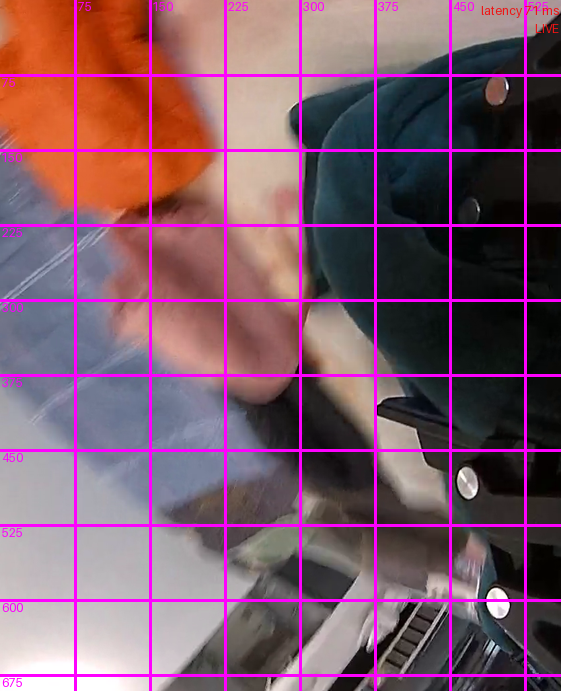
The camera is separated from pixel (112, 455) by 1.185 m.
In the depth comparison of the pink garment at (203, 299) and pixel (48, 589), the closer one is the pink garment at (203, 299).
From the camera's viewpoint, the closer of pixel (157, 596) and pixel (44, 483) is pixel (44, 483).
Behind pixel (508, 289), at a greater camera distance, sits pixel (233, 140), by 0.228 m.
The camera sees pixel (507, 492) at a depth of 0.068 m.
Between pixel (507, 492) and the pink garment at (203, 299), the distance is 0.364 m.
